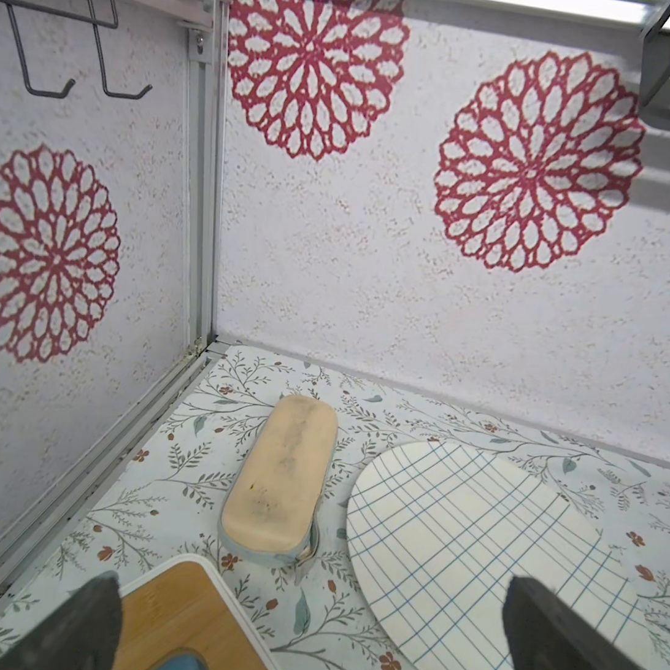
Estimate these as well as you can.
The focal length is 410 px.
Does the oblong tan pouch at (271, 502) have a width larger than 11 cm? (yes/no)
No

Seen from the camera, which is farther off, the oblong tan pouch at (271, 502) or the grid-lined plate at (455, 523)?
grid-lined plate

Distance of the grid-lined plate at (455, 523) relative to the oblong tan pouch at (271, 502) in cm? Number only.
18.4

